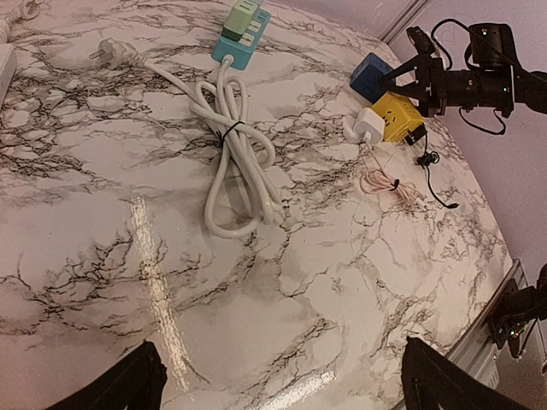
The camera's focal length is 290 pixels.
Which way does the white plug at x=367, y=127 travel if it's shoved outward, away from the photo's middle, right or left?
Right.
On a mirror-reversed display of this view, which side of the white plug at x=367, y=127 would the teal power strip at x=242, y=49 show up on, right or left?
Right.
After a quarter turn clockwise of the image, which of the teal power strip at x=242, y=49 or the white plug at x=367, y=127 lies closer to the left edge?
The white plug.
